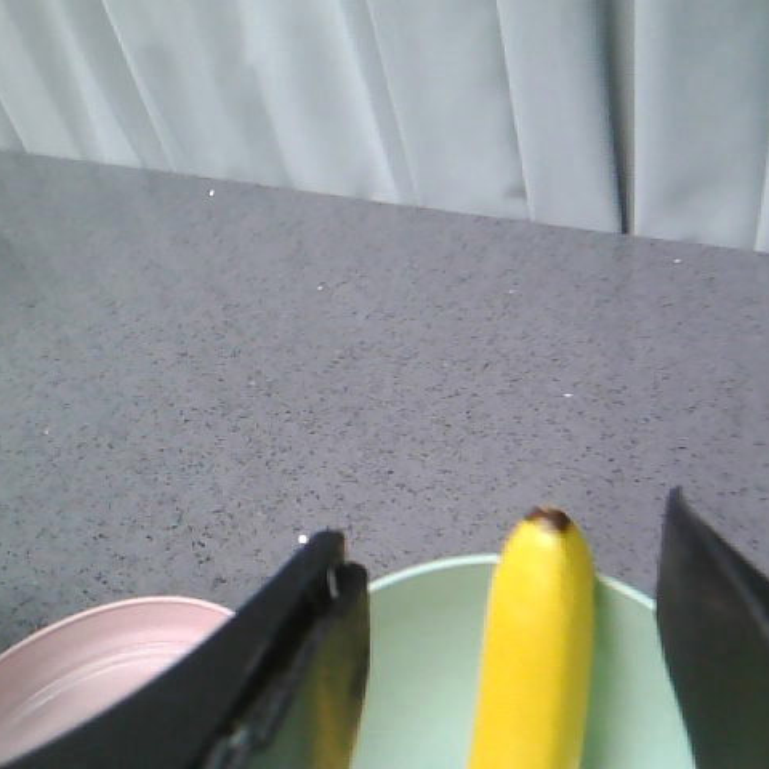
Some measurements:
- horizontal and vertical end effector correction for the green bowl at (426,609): left by 0.03 metres, then down by 0.13 metres
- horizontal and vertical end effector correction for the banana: right by 0.01 metres, then down by 0.06 metres
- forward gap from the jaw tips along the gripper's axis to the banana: 0.06 metres
